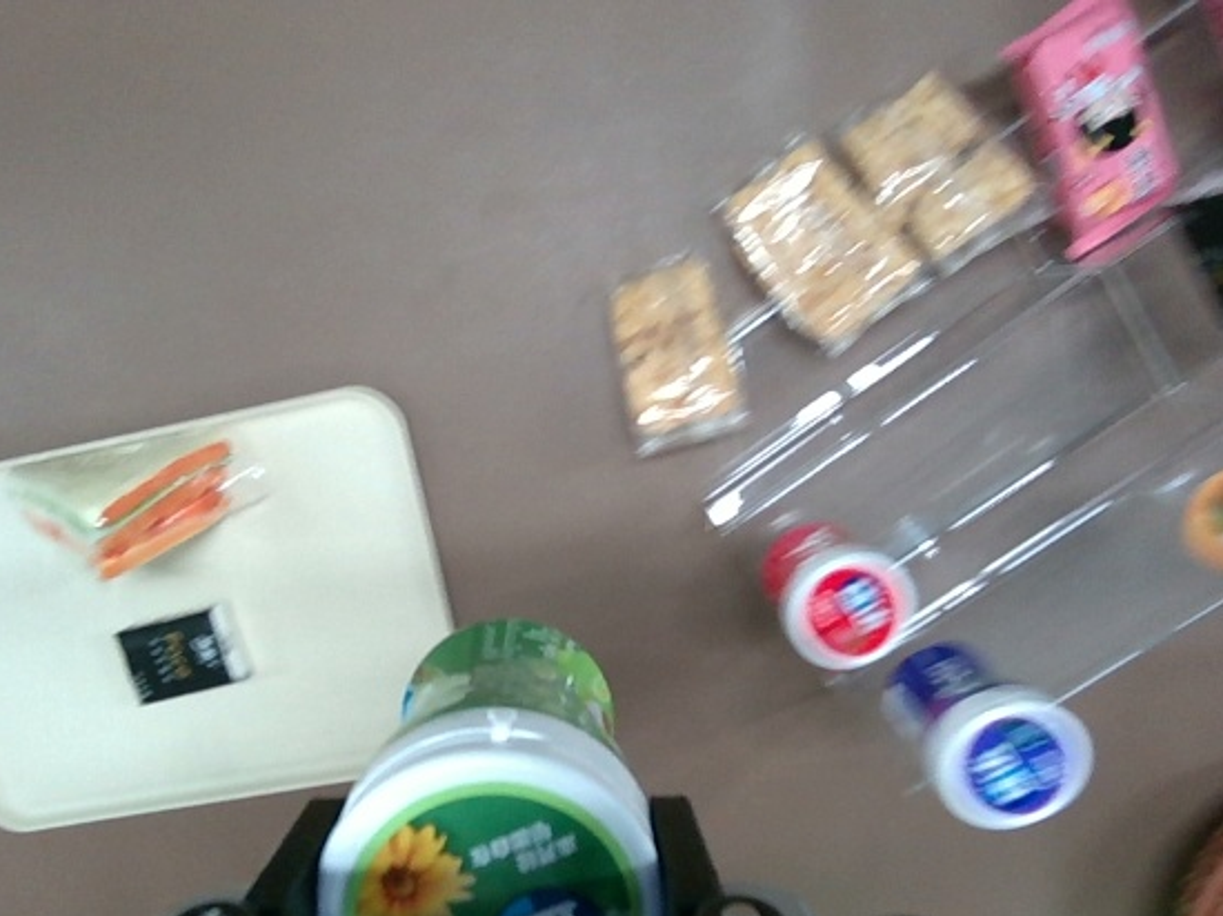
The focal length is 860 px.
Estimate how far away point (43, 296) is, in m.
0.565
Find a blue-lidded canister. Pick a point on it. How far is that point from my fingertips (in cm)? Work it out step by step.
Where the fingertips would meet: at (505, 829), depth ~ 15.5 cm
Blue-lidded canister: at (1006, 754), depth ~ 34.1 cm
Forward = object depth - fingertip depth = 34.1 - 15.5 = 18.6 cm
Right of the fingertips ~ 18.9 cm
Down from the fingertips ~ 3.5 cm
Distance = sqrt(forward**2 + right**2 + down**2) = sqrt(18.6**2 + 18.9**2 + 3.5**2) = 26.7 cm
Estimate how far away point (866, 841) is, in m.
0.601
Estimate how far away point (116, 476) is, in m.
0.530
